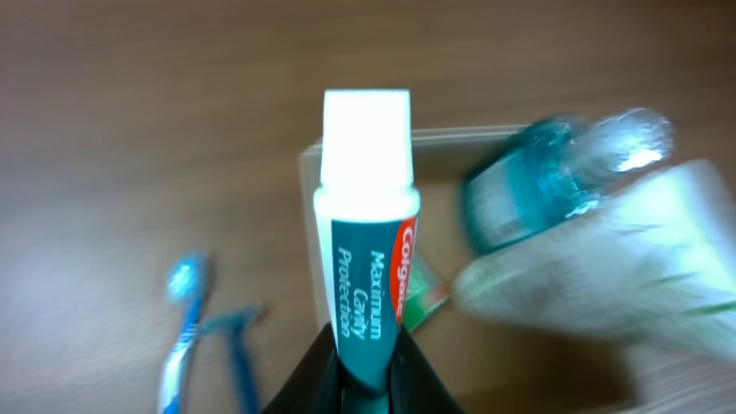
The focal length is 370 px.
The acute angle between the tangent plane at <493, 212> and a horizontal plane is 82 deg.
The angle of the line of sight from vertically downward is 15 deg.
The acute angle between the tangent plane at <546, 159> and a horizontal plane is 52 deg.
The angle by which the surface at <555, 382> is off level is 1 deg.
